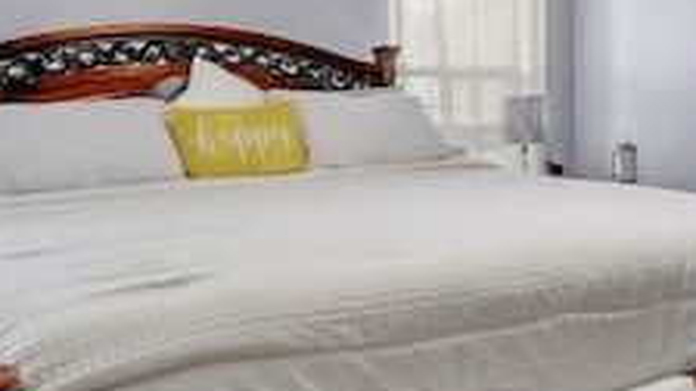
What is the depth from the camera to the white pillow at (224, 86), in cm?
332.0
